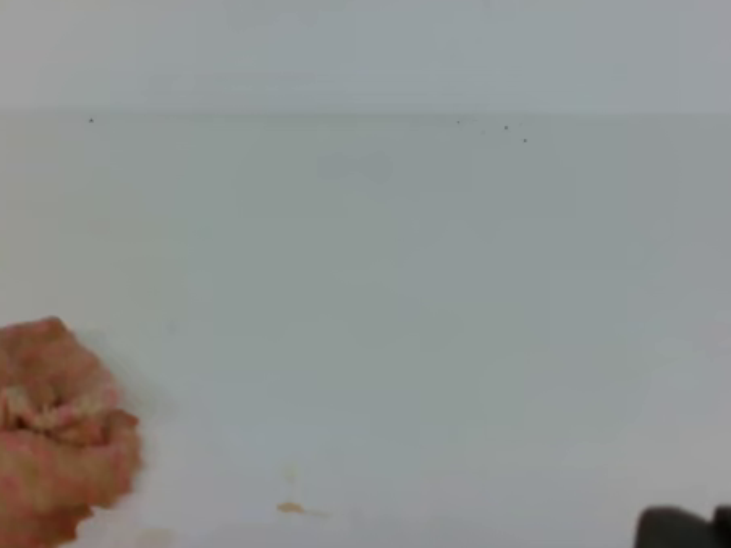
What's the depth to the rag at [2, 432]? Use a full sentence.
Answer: From where the picture was taken, the rag at [2, 432] is about 322 mm away.
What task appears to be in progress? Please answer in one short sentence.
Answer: The robot appears to be wiping stains off a white surface with a cloth.
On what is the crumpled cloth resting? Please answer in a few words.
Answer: A white surface
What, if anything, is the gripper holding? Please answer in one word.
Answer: Nothing
